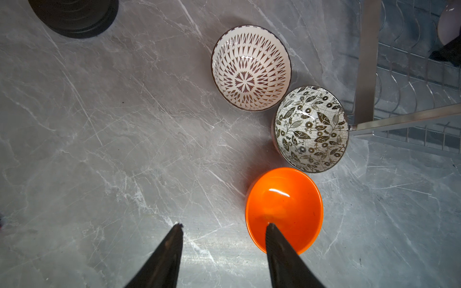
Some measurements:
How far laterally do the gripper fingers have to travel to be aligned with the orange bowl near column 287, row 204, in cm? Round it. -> Right 10 centimetres.
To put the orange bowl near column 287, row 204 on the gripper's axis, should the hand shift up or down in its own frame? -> Down.
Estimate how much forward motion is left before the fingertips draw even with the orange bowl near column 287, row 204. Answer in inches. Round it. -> 5 inches.
